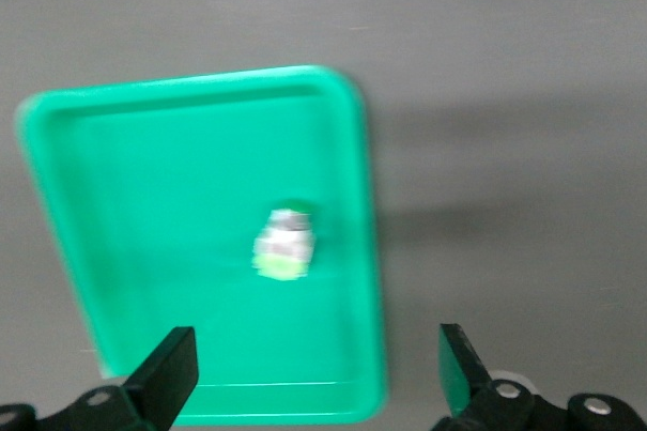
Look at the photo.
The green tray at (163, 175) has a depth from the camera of 0.349 metres.
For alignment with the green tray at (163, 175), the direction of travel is left.
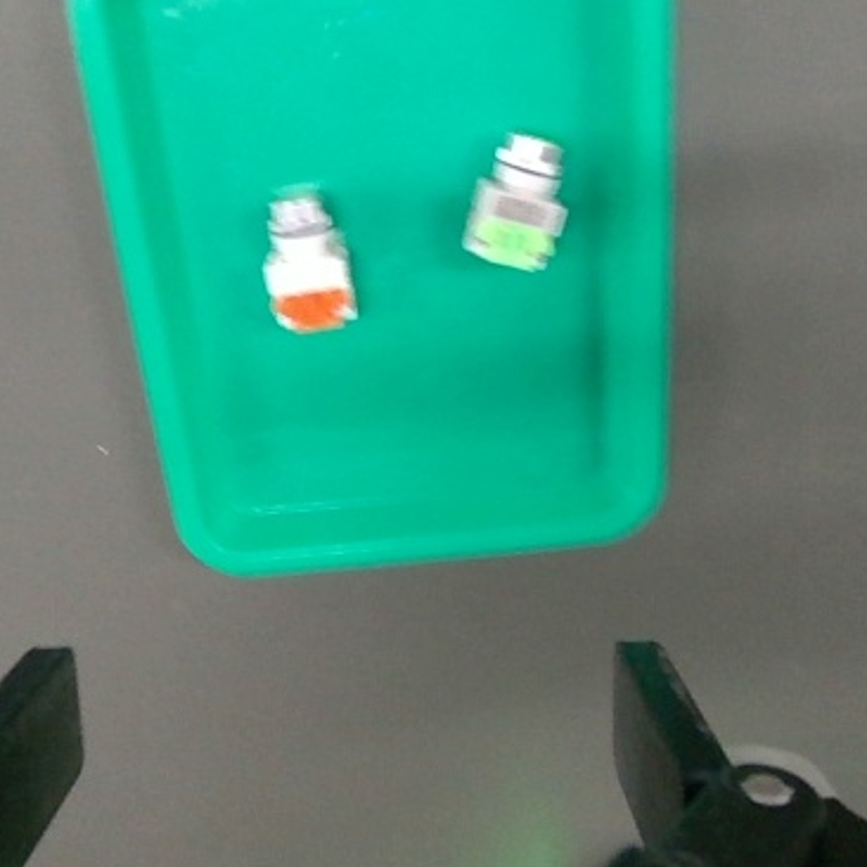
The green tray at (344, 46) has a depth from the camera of 0.431 metres.
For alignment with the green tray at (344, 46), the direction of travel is left.
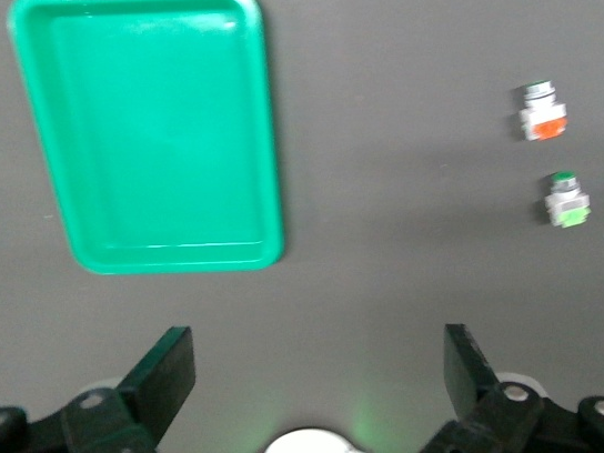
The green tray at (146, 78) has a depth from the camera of 0.491 metres.
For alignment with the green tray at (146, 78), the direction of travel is left.
